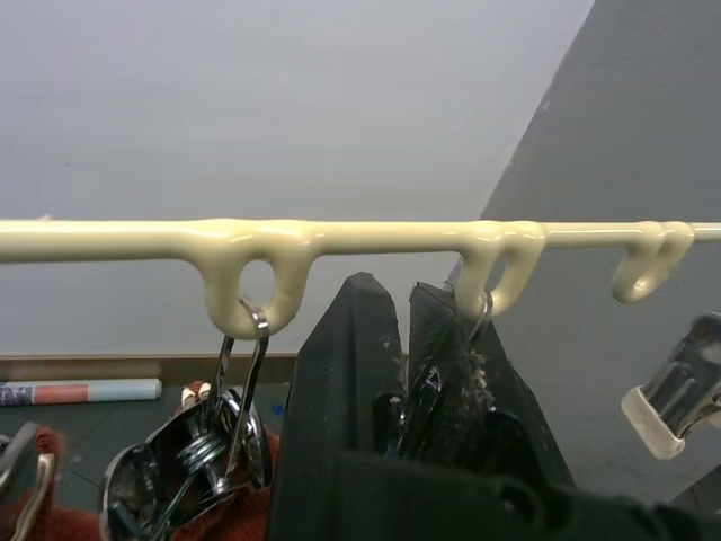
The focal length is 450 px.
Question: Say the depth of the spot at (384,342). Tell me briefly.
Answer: Along the camera's viewing axis, the spot at (384,342) is 7.2 cm out.

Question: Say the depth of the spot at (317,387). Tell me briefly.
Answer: Along the camera's viewing axis, the spot at (317,387) is 6.7 cm out.

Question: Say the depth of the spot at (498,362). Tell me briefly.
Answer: Along the camera's viewing axis, the spot at (498,362) is 7.2 cm out.

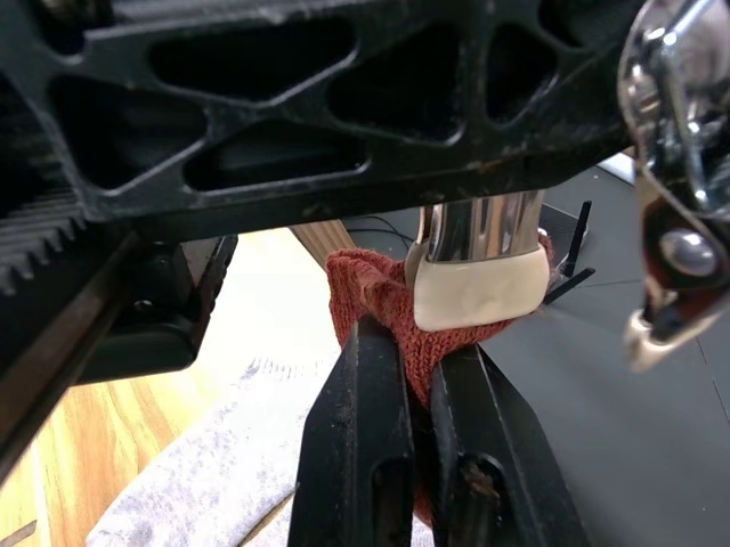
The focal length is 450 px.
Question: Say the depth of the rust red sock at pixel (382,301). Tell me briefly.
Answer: Along the camera's viewing axis, the rust red sock at pixel (382,301) is 7.6 cm out.

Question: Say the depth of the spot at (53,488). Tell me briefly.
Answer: Along the camera's viewing axis, the spot at (53,488) is 29.7 cm out.

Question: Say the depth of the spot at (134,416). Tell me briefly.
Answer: Along the camera's viewing axis, the spot at (134,416) is 30.8 cm out.

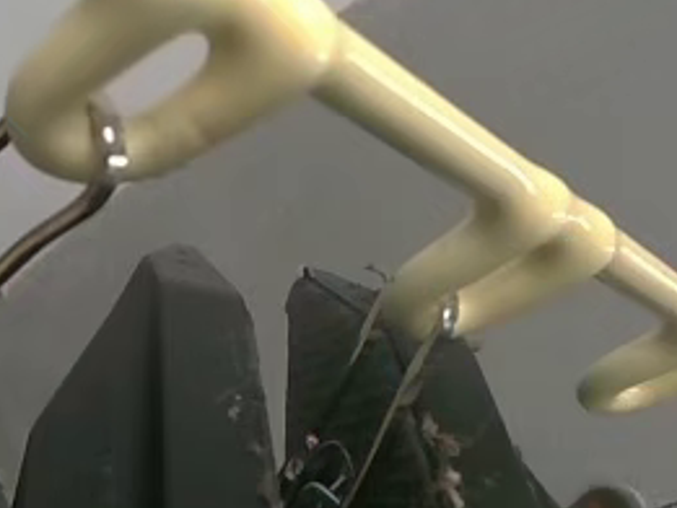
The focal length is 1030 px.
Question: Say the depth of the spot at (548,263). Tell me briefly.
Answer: Along the camera's viewing axis, the spot at (548,263) is 9.5 cm out.

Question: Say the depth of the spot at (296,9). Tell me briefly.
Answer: Along the camera's viewing axis, the spot at (296,9) is 7.2 cm out.

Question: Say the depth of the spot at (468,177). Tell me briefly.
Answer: Along the camera's viewing axis, the spot at (468,177) is 8.5 cm out.

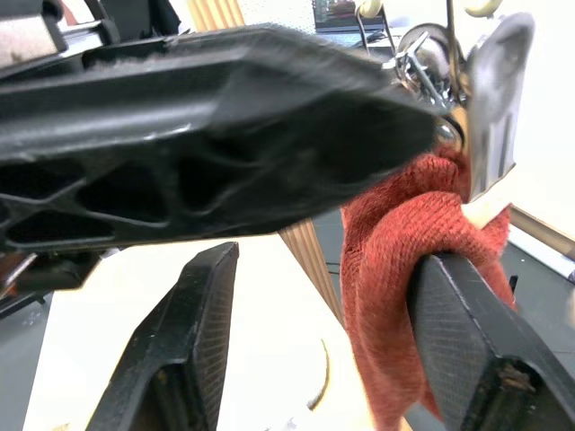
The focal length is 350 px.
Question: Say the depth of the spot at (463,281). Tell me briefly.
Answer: Along the camera's viewing axis, the spot at (463,281) is 6.9 cm out.

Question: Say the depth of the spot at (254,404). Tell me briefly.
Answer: Along the camera's viewing axis, the spot at (254,404) is 27.4 cm out.

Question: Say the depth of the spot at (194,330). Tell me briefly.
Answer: Along the camera's viewing axis, the spot at (194,330) is 6.1 cm out.

